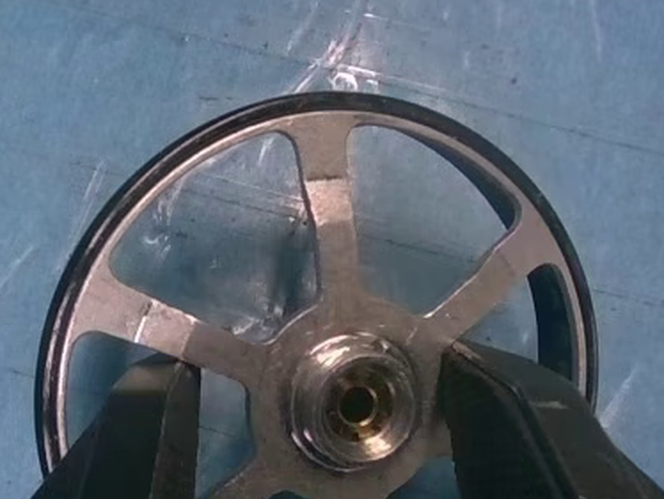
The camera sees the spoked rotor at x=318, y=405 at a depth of 9.6 cm.
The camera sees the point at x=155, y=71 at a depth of 13.9 cm.
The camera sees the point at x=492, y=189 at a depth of 11.7 cm.
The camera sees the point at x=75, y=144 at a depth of 13.3 cm.
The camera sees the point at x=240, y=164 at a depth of 13.6 cm.
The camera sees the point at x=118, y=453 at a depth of 7.1 cm.
